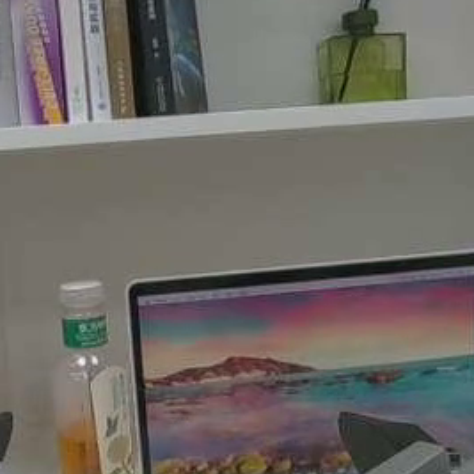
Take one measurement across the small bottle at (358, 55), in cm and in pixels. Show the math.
True size: about 10.0 cm
Endpoints: (318, 55), (405, 55)
Size in pixels = 405 - 318 = 87 px
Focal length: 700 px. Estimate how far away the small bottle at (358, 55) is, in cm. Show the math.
Depth = focal length * true size / size in pixels = 700 * 10.0 / 87 = 80.5 cm
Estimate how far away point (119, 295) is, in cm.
84.6
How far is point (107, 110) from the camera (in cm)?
62.3
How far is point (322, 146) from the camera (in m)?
0.85
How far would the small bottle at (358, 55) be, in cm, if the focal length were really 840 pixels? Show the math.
Depth = focal length * true size / size in pixels = 840 * 10.0 / 87 = 96.6 cm
